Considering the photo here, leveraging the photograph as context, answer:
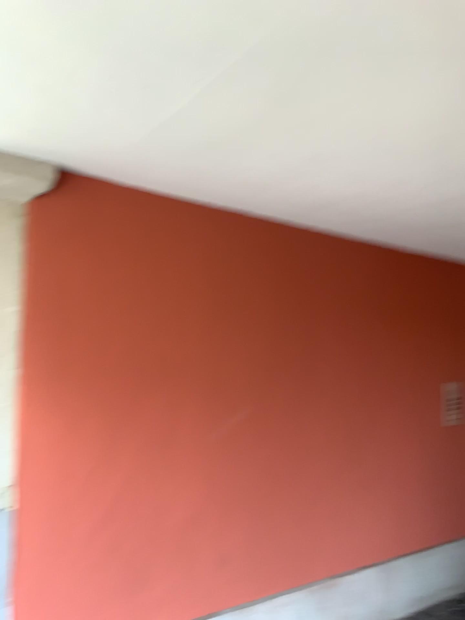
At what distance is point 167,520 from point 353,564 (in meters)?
1.17

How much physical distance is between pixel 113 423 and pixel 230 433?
56cm

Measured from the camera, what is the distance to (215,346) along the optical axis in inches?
92.2

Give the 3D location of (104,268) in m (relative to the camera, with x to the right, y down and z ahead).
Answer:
(-0.52, -0.16, 2.07)

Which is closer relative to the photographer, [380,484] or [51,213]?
[51,213]

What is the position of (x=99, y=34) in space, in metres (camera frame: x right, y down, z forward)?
(-0.30, -0.61, 1.15)

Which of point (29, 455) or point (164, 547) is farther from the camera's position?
point (164, 547)

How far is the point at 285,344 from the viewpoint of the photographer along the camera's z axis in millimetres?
2576

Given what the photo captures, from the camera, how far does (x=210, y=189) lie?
7.07 feet

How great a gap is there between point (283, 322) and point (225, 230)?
543 mm

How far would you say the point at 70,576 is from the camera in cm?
191

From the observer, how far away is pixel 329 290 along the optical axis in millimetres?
2762

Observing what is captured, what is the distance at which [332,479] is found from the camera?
269 centimetres

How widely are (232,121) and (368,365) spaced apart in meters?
1.78

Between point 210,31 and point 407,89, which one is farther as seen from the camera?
point 407,89

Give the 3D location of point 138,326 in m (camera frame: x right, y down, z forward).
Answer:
(-0.39, 0.08, 2.14)

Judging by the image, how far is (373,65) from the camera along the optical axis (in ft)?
4.10

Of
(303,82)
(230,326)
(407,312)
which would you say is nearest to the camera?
(303,82)

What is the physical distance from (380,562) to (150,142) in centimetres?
248

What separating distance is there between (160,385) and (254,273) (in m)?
0.71

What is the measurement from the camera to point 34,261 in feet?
6.32

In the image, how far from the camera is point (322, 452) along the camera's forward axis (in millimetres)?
2668

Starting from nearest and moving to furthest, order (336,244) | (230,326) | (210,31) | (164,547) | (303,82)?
(210,31)
(303,82)
(164,547)
(230,326)
(336,244)
